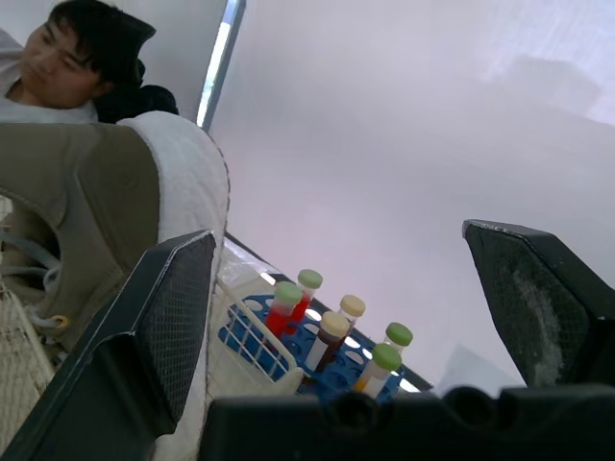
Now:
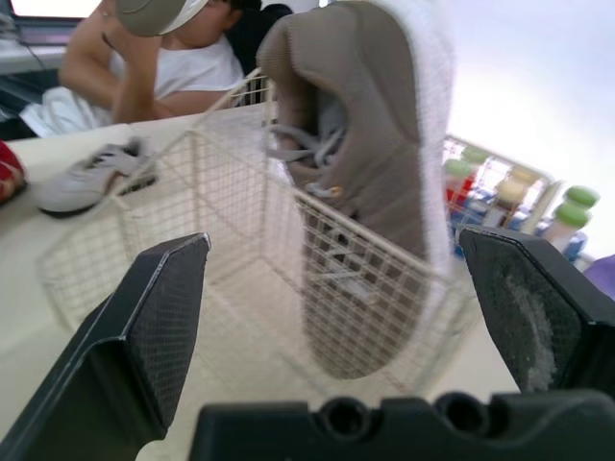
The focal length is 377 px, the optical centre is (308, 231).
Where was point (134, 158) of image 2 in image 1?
out of view
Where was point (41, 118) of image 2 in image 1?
out of view
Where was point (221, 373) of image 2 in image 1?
out of view
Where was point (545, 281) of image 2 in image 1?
on the gripper
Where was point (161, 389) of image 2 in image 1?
on the gripper
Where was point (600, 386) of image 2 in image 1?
on the gripper
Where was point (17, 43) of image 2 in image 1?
out of view
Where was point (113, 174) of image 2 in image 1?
out of view
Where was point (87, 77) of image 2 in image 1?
out of view
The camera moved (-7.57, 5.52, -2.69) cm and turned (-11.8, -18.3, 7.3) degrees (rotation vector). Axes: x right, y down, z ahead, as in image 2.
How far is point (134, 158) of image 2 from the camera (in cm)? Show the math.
Same point in image 1: out of view, so can't triangulate
Depth by eye: about 50.5 cm
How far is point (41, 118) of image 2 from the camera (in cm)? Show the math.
Same point in image 1: out of view, so can't triangulate
Depth by eye: about 86.3 cm
